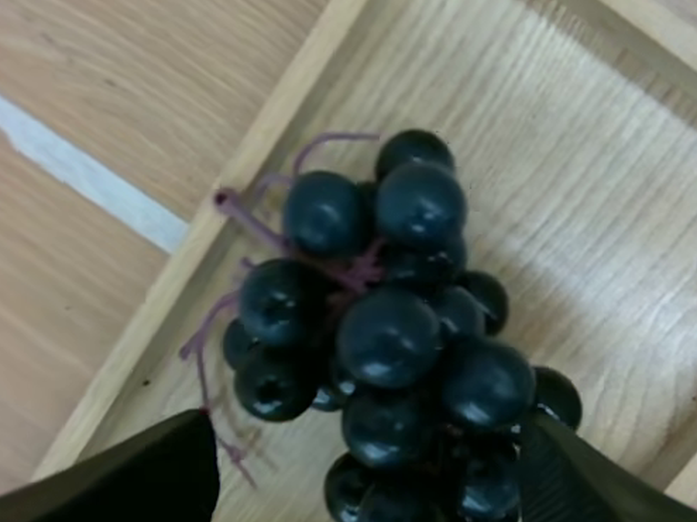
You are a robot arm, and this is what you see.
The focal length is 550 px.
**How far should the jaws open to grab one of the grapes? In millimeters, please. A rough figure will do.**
21

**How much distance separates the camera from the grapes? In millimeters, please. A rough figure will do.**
111

